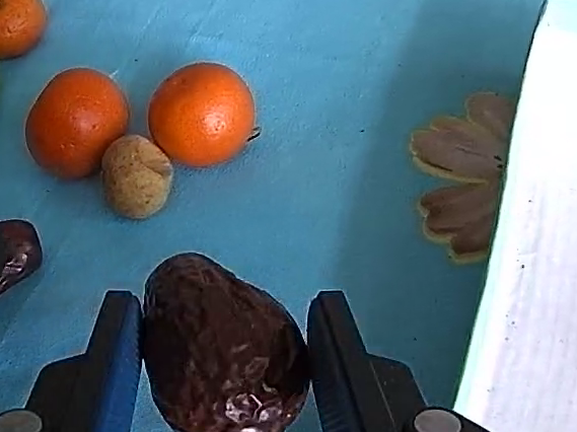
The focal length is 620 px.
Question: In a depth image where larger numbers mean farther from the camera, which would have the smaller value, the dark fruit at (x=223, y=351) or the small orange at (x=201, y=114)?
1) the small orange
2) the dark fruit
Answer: 2

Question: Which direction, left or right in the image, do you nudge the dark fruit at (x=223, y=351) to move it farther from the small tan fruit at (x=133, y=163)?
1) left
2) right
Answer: 2

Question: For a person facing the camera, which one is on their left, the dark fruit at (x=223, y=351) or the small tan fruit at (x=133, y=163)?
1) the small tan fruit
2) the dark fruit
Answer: 2

